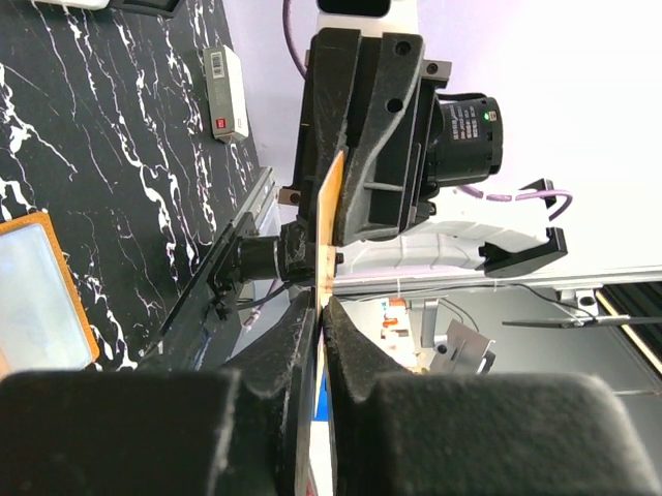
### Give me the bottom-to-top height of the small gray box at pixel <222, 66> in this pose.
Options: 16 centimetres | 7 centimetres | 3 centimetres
3 centimetres

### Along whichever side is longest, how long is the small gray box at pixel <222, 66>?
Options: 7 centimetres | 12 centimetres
12 centimetres

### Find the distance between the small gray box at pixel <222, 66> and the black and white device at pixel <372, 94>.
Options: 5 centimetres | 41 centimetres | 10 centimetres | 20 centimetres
41 centimetres

